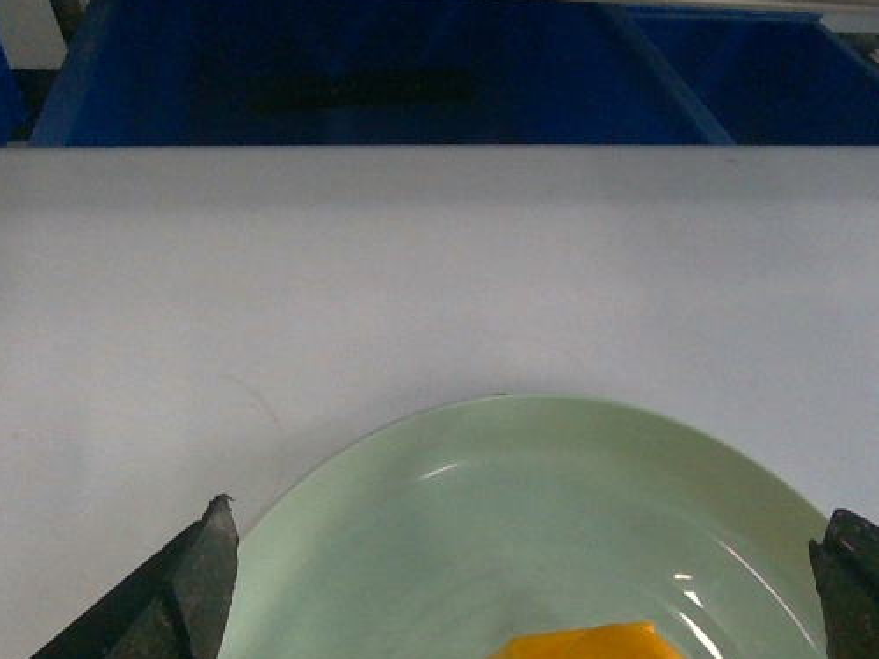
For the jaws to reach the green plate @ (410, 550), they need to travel 2.0 centimetres left, 5.6 centimetres down and 5.9 centimetres forward.
